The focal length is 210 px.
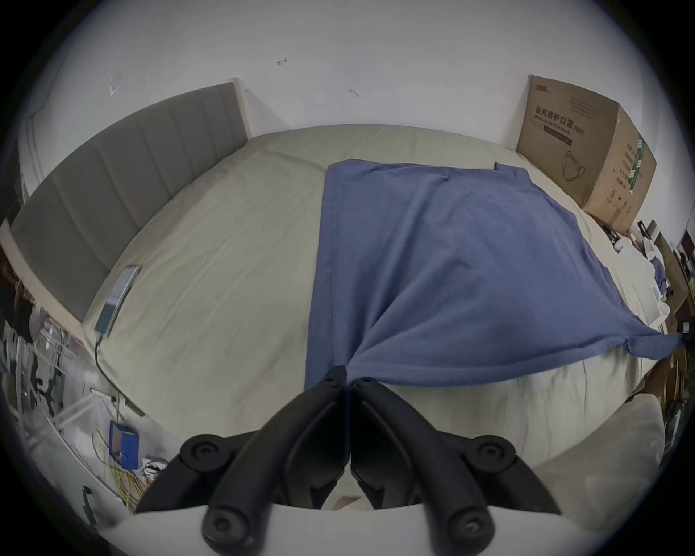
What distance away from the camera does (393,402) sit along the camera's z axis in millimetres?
70

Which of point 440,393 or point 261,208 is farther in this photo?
point 261,208

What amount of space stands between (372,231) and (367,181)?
14.8 centimetres

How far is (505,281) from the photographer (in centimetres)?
18.9

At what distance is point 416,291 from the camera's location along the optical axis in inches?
7.24

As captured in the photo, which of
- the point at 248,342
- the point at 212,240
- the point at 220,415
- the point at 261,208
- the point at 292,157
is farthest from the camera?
the point at 292,157

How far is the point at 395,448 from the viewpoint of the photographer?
0.171 ft

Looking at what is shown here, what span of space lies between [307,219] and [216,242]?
0.16 m

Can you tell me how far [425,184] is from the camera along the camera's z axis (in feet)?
1.07

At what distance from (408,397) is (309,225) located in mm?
264

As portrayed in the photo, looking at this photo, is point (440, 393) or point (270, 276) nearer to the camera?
point (440, 393)

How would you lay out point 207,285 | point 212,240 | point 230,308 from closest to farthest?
point 230,308, point 207,285, point 212,240

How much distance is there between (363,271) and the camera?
223 millimetres

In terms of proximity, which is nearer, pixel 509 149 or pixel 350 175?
pixel 350 175

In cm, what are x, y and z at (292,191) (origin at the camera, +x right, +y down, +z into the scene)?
(-11.1, -17.4, 38.3)

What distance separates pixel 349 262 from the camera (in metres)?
0.23

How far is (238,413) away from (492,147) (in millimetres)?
1180

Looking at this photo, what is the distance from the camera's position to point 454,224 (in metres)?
0.26

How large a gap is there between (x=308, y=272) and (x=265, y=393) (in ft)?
0.47

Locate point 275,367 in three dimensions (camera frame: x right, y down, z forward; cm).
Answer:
(-6.8, 8.4, 17.4)

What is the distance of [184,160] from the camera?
20.14 inches

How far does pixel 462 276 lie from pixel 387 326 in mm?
101

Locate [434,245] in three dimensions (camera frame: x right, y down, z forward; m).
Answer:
(0.104, -0.039, 0.231)
